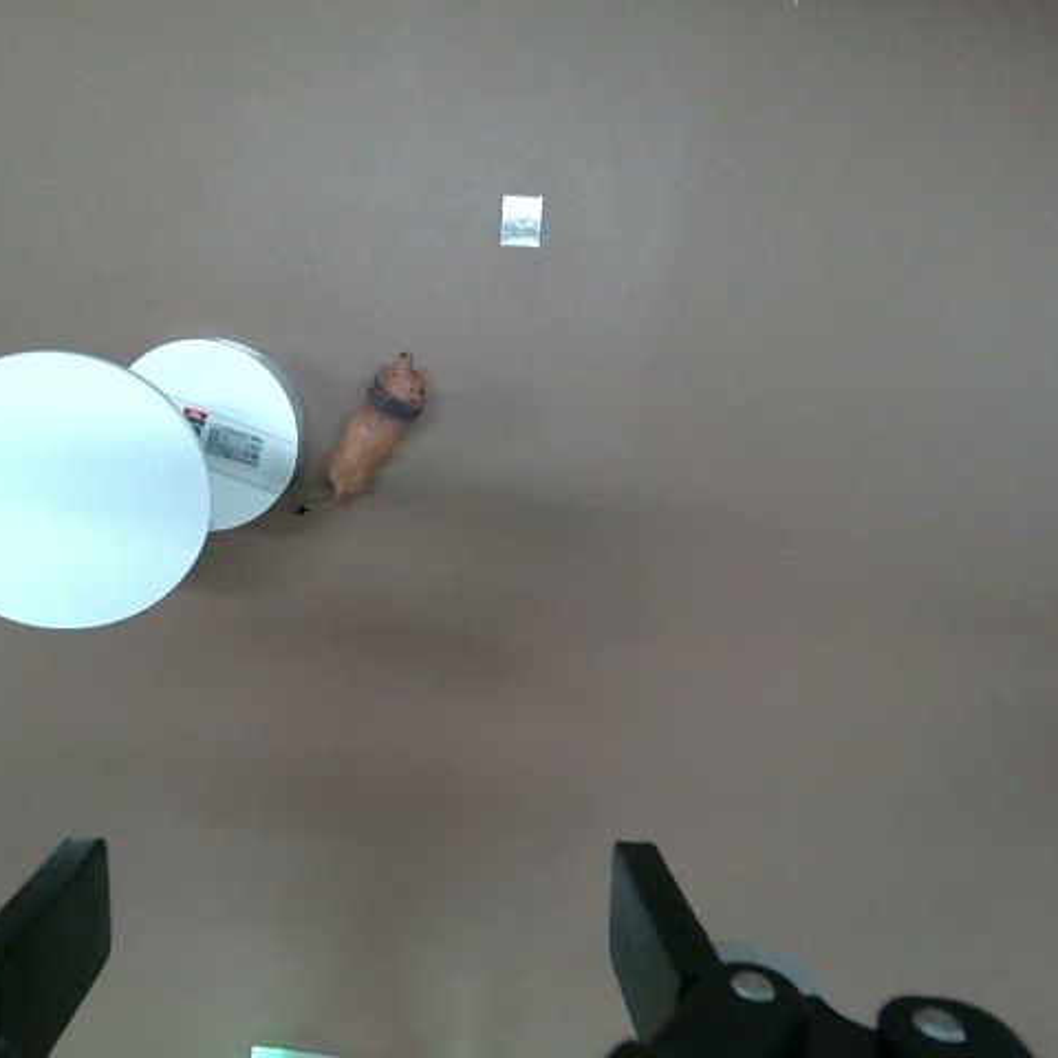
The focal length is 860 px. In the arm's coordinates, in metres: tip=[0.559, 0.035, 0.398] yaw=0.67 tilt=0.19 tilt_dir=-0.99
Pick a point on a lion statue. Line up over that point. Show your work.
Lion statue: pixel (375, 433)
Where the gripper would land: (409, 460)
Offset right in the picture ≈ -0.018 m
Offset up in the picture ≈ 0.027 m
Picture right, in the arm's axes = (cos(yaw), sin(yaw)) = (cos(0.67), sin(0.67)) = (0.784, 0.621)
Picture up, in the arm's axes = (-sin(yaw), cos(yaw)) = (-0.621, 0.784)
Move = offset right × picture right + offset up × picture up = -0.018 × (0.784, 0.621) + 0.027 × (-0.621, 0.784) = (-0.031, 0.010) m
Target = tip + move = (0.559, 0.035) + (-0.031, 0.010) = (0.528, 0.045) m
Distance to move = √((-0.031)² + 0.010²) = 0.033 m
Lined up before the move (within 0.02 m)? 0.033 ≥ 0.02, so no
